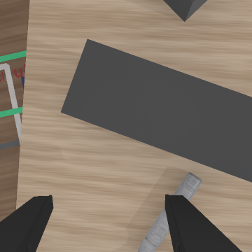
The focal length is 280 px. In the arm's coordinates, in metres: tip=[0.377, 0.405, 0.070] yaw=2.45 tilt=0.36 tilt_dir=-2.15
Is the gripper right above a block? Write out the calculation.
Block: pixel (176, 112)
Spot straight below the gripper: (116, 183)
Error right in the image ≈ 0.033 m
Error up in the image ≈ 0.044 m
Image right, in the arm's axes = (cos(yaw), sin(yaw)) = (cos(2.45), sin(2.45)) = (-0.770, 0.638)
Image up, in the arm's axes = (-sin(yaw), cos(yaw)) = (-0.638, -0.770)
Move = error right × image right + error up × image up = 0.033 × (-0.770, 0.638) + 0.044 × (-0.638, -0.770) = (-0.053, -0.013) m
Goal = tip + move = (0.377, 0.405) + (-0.053, -0.013) = (0.324, 0.392) m
Length of the move = √((-0.053)² + (-0.013)²) = 0.055 m
Lined up (within 0.02 m)? 0.055 ≥ 0.02, so no
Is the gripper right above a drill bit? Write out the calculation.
Drill bit: pixel (161, 220)
Spot straight below the gripper: (116, 183)
Error right in the image ≈ 0.028 m
Error up in the image ≈ -0.021 m
Image right, in the arm's axes = (cos(yaw), sin(yaw)) = (cos(2.45), sin(2.45)) = (-0.770, 0.638)
Image up, in the arm's axes = (-sin(yaw), cos(yaw)) = (-0.638, -0.770)
Move = error right × image right + error up × image up = 0.028 × (-0.770, 0.638) + (-0.021) × (-0.638, -0.770) = (-0.008, 0.034) m
Goal = tip + move = (0.377, 0.405) + (-0.008, 0.034) = (0.369, 0.439) m
Length of the move = √((-0.008)² + 0.034²) = 0.035 m
Lined up (within 0.02 m)? 0.035 ≥ 0.02, so no
